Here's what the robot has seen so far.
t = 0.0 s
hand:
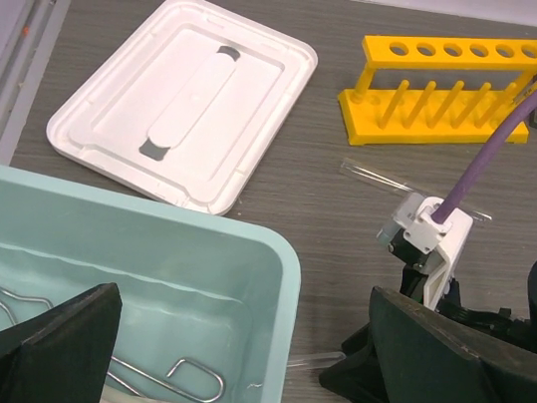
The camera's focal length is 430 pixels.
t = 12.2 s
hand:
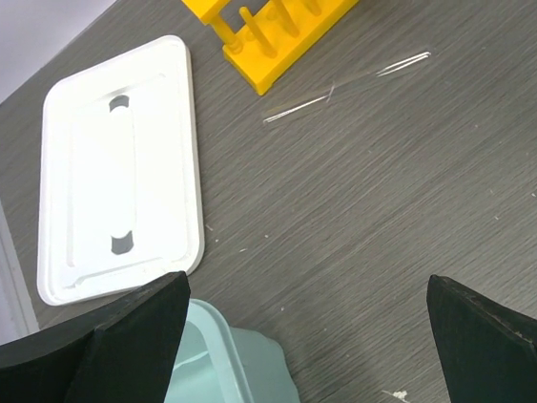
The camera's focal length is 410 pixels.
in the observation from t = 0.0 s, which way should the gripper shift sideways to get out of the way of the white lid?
right

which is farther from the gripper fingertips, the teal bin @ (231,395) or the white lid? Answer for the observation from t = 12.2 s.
the white lid

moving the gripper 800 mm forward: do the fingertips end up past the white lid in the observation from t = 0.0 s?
yes

